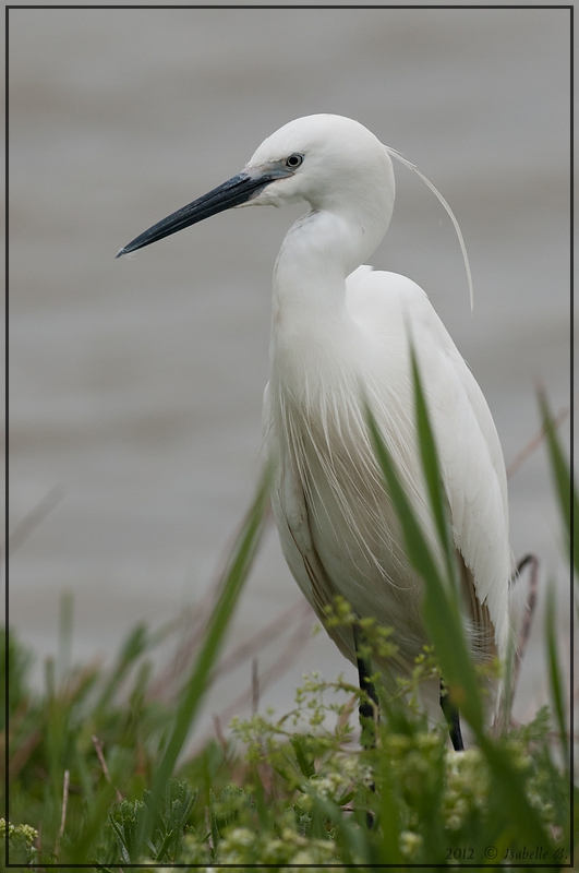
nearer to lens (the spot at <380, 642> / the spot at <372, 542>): spot at <380, 642>
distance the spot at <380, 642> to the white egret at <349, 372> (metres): 0.300
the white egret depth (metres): 0.792
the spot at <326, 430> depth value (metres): 0.806
